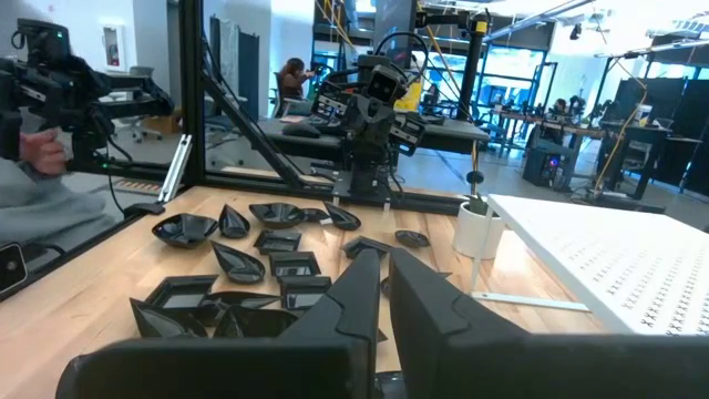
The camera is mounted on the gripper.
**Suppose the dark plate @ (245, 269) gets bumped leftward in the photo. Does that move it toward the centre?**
no

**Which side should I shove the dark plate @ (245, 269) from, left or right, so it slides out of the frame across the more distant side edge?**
left

